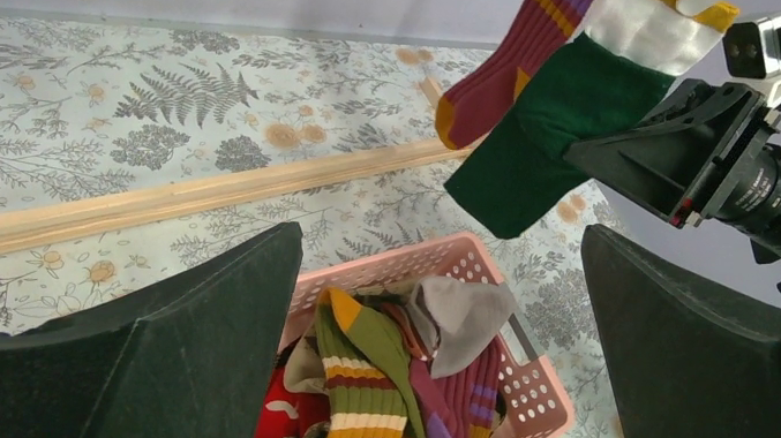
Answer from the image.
Prompt: To move the green sock at (592,92) farther from the middle of the picture, which way would it have to go, left or right?
Response: Right

Prompt: Which direction, left or right, in the camera's frame, would you tell someone to slide the gripper so it sits level with the green sock at (592,92) side to side?
Response: Right

